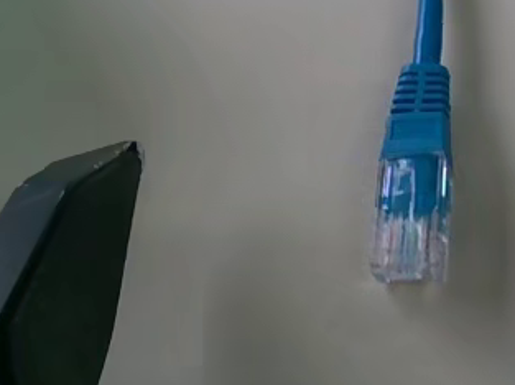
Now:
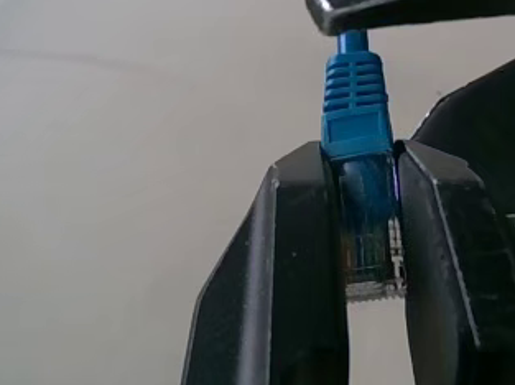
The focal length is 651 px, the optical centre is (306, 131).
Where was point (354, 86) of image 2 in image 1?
on the gripper
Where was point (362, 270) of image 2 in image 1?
on the gripper
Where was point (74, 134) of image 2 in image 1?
out of view
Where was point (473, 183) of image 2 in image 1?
on the gripper
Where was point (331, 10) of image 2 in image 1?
moved
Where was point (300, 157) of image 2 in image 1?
on the gripper
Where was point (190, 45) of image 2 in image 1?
out of view
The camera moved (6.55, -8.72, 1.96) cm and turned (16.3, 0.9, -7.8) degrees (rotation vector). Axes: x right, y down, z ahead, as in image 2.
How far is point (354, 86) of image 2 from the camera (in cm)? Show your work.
In image 1: it moves with the camera, so can't triangulate
Estimated depth ≈ 10.5 cm
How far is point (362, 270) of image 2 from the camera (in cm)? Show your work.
In image 1: it moves with the camera, so can't triangulate
Estimated depth ≈ 8.9 cm
